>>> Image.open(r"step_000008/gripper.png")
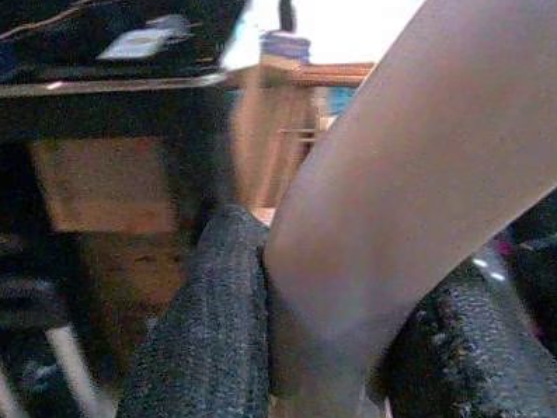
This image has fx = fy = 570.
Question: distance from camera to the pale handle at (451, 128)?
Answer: Approximately 2.3 inches.

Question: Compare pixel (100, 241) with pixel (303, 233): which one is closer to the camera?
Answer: It's pixel (303, 233).

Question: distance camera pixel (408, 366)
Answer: Somewhere near 2.8 inches.

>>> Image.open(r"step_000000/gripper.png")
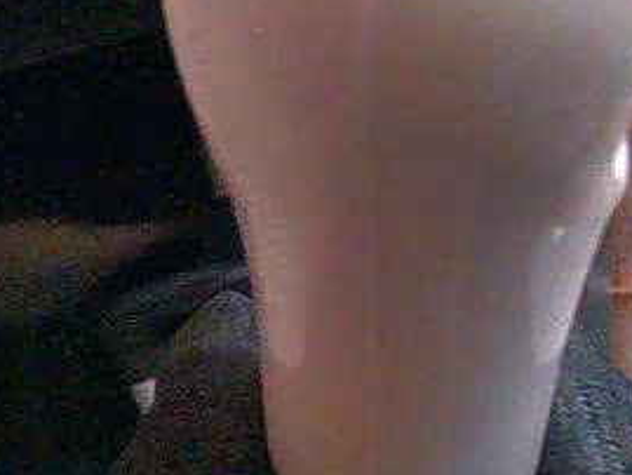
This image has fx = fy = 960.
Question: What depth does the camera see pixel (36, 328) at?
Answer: 36.0 inches, roughly.

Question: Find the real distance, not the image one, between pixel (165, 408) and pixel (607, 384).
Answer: 1.3 inches or so.

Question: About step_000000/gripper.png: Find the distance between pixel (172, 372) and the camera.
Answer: 3.0 inches, roughly.

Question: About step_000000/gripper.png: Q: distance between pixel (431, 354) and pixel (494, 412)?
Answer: ~0.3 inches

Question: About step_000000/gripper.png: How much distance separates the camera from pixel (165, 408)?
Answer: Pixel (165, 408) sits about 2.8 inches away.

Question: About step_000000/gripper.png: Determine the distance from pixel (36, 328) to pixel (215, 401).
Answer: roughly 34.9 inches

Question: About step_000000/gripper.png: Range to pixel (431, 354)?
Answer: Looks like 2.2 inches.

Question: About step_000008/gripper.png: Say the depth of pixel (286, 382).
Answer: I'd say 3.1 inches.

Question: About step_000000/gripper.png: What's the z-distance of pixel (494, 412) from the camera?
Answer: Looks like 2.3 inches.

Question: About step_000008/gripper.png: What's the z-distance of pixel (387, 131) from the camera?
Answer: Its depth is about 2.4 inches.

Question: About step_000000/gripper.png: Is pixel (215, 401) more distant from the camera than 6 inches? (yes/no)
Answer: No.

